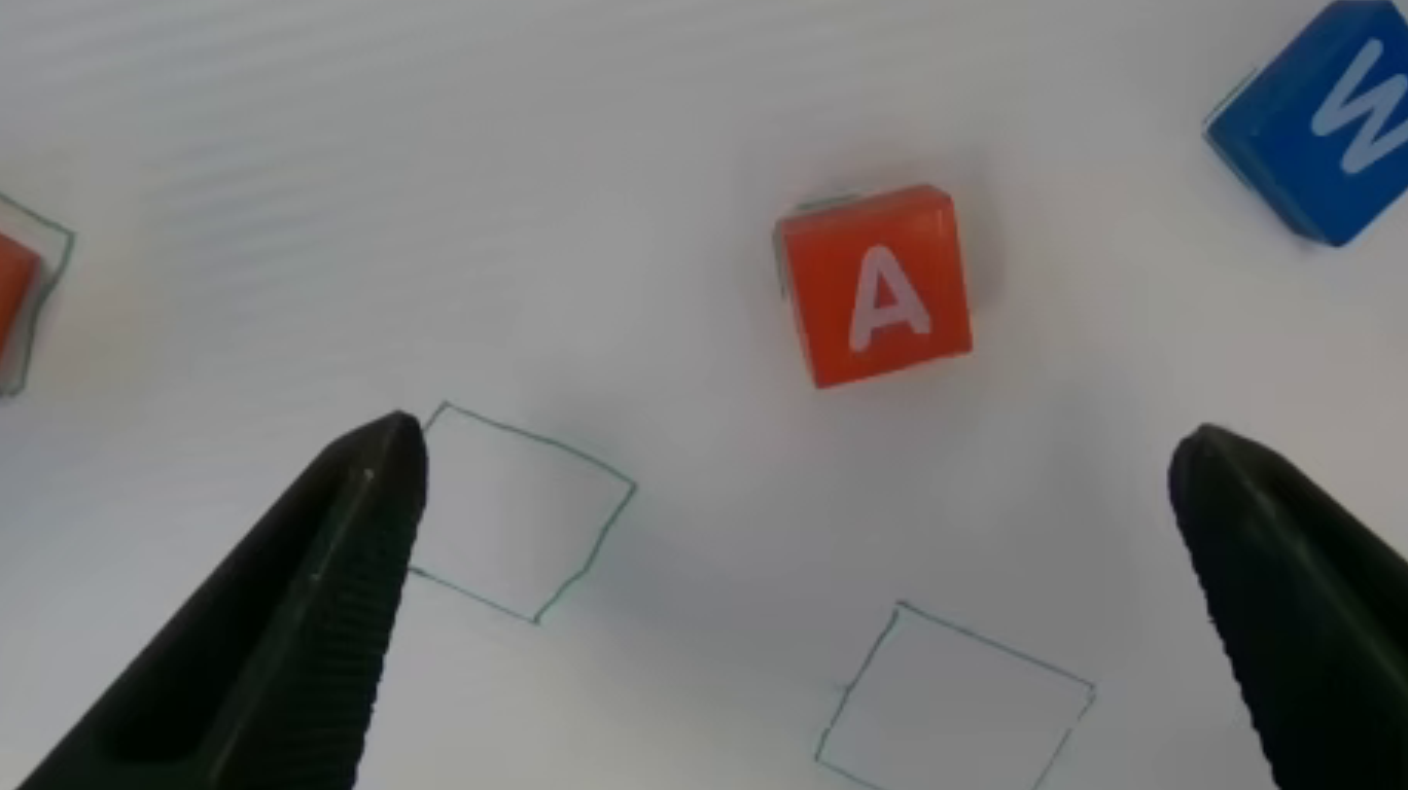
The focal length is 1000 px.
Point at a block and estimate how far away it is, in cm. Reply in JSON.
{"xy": [1344, 121], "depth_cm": 16.9}
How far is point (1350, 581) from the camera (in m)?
0.091
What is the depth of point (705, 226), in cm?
18.5
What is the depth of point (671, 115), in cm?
17.6
